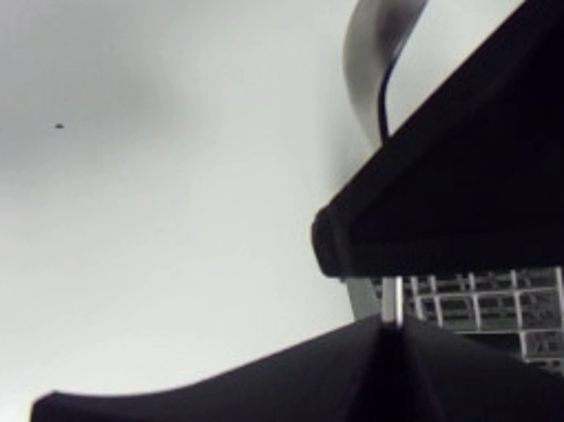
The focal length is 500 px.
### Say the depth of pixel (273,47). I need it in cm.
Close to 24.4 centimetres.

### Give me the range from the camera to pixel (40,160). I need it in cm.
Estimated at 16.4 centimetres.

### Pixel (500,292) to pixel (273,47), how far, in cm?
Straight line: 16.0 centimetres.

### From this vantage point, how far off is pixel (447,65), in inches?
14.4 inches or so.

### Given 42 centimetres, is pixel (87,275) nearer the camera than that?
yes

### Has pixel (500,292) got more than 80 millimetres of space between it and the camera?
yes

